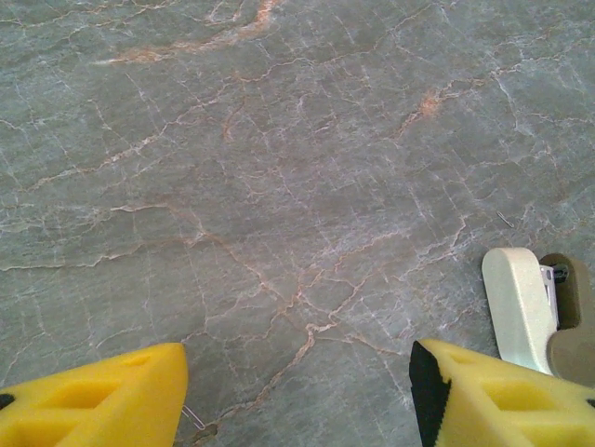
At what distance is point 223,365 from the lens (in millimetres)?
153

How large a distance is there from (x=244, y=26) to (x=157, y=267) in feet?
0.475

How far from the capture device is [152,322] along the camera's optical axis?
0.152m

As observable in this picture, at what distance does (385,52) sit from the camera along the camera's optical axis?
0.744 feet

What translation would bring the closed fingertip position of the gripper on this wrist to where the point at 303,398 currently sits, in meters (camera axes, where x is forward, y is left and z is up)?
(0.062, -0.003, -0.039)

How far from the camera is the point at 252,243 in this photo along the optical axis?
171 millimetres

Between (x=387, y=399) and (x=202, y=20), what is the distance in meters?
0.217

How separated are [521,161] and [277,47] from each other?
16.3 centimetres

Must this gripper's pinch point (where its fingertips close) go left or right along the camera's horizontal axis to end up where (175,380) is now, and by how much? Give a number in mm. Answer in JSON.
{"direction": "left", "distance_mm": 30}

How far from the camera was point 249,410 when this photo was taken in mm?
150

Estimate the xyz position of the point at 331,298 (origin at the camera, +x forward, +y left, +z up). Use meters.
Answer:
(0.172, -0.018, -0.035)

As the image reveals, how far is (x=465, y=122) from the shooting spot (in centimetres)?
22.4

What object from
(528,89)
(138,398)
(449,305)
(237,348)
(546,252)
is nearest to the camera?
(138,398)

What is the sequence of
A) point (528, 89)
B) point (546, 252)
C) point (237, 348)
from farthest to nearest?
point (528, 89) → point (546, 252) → point (237, 348)

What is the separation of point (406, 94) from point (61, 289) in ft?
0.678

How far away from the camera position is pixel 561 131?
0.788 ft

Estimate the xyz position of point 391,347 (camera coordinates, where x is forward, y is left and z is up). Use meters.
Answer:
(0.171, -0.046, -0.058)

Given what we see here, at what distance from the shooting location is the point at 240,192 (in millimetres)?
178

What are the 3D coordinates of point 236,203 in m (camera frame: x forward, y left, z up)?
(0.176, 0.027, 0.010)

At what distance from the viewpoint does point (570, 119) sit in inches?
9.67

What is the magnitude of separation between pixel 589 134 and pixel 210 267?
0.866 ft

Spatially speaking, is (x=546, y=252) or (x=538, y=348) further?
(x=546, y=252)

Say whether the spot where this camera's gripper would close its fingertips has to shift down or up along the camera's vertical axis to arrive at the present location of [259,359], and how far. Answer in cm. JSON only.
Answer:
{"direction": "down", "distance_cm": 2.3}

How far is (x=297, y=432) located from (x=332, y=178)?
0.391ft

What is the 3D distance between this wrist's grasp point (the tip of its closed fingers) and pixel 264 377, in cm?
6.9

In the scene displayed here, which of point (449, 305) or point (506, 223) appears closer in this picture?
point (449, 305)

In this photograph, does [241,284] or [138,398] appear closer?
[138,398]
